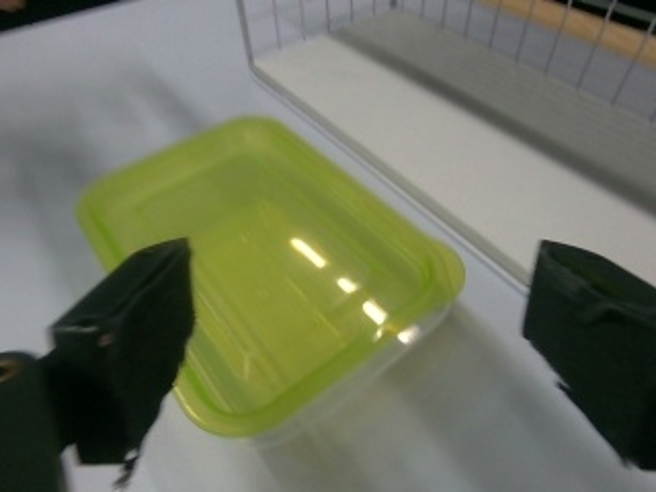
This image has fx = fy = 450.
the lid @ 261,267 distance from the spot at 400,70 (inches): 7.7
foreground pick, the spot at 308,443 vs the lid @ 261,267: spot at 308,443
sensor-to-spot at 271,183 distance (inches): 10.9
the spot at 111,470 to the spot at 265,382 dist (inches): 2.7
range to the spot at 265,382 (inches): 7.6
the spot at 249,87 depth (inches): 14.0
the spot at 308,443 / the spot at 249,87 distance (inches): 10.9
